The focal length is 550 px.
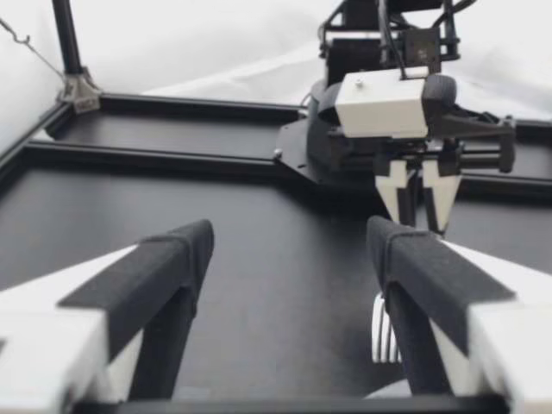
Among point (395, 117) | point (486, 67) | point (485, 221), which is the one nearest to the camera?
point (395, 117)

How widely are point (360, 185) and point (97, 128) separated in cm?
39.4

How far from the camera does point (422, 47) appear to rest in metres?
0.42

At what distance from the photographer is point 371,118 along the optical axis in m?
0.40

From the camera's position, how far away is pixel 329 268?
528 millimetres

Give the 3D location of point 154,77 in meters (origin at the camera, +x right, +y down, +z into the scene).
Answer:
(-0.233, -0.214, 0.926)

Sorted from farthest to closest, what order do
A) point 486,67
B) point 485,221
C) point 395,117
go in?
point 486,67 → point 485,221 → point 395,117

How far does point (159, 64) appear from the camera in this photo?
91.8 cm

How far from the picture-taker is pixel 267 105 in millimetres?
815

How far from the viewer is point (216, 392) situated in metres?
0.41

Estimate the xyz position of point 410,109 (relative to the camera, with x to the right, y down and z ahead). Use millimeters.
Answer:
(81, -66, 382)

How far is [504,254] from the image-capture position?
55.0 centimetres

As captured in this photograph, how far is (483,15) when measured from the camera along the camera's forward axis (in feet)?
2.89

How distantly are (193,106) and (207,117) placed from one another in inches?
1.17

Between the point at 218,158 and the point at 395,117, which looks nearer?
the point at 395,117

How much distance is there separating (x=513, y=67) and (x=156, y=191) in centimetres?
60.2

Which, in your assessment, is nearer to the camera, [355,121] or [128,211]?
[355,121]

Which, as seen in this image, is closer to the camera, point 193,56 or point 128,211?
point 128,211

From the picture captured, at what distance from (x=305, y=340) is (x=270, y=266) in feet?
0.32

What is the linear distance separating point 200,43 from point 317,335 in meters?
0.61

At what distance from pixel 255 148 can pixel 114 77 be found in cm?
34.0

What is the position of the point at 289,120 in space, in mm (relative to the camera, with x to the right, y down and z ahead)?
(-6, -123, 809)

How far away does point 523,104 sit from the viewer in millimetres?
859
